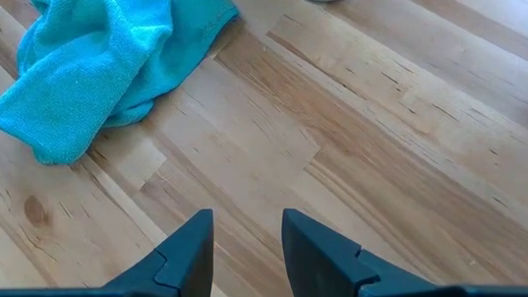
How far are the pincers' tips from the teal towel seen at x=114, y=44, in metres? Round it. 0.19
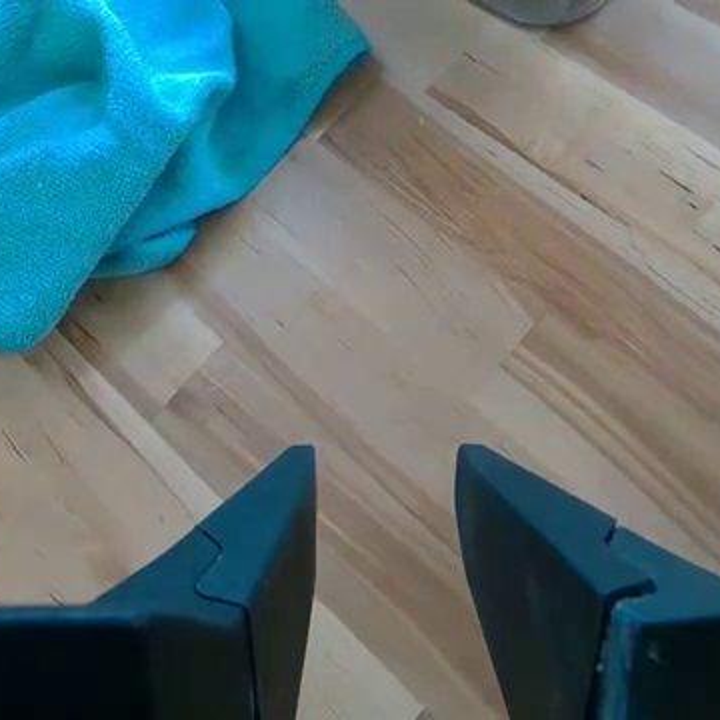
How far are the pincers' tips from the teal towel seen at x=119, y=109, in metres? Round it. 0.19
